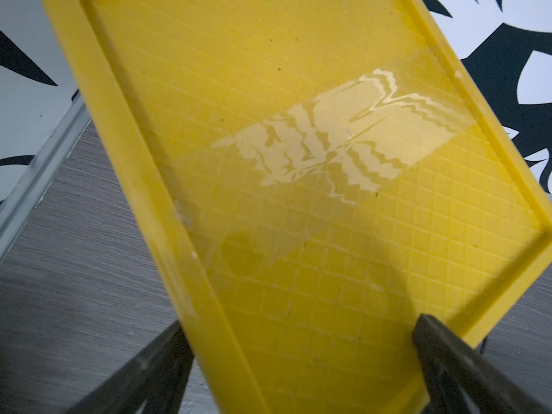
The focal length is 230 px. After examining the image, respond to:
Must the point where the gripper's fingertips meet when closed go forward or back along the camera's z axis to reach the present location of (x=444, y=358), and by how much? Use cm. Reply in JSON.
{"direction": "back", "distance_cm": 2.4}

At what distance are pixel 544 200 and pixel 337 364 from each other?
0.140 metres

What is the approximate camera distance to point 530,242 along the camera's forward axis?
10.8 centimetres

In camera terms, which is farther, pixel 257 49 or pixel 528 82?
pixel 528 82

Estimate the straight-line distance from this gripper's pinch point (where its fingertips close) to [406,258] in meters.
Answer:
0.054

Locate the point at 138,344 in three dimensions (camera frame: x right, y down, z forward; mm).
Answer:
(-146, 137, 270)

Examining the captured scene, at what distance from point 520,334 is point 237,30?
1.775 ft

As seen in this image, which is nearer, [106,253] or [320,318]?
[320,318]

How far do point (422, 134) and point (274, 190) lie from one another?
85mm

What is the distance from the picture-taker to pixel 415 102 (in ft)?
0.386

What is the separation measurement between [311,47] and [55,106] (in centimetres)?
39.7

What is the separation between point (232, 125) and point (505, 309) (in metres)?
0.143

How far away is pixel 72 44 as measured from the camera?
90 mm

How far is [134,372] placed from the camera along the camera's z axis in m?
0.071

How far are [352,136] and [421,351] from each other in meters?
0.090

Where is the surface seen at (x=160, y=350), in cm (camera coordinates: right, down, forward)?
(-3.7, 4.3, 8.0)

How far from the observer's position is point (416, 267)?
0.096 metres

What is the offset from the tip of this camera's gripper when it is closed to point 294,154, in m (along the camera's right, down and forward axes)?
(-0.002, -0.069, 0.004)

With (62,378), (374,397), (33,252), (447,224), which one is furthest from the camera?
(33,252)

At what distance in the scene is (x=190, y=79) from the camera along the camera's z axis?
0.099 m

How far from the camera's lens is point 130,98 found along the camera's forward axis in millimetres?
92

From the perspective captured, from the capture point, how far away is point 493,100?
308 mm

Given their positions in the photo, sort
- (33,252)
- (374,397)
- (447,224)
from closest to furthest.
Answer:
1. (374,397)
2. (447,224)
3. (33,252)

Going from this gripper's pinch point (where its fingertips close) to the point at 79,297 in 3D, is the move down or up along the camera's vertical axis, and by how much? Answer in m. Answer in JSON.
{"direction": "down", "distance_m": 0.042}

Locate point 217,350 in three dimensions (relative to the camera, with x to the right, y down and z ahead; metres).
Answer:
(-0.018, 0.041, 0.075)

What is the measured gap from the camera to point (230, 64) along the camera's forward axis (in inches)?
4.09
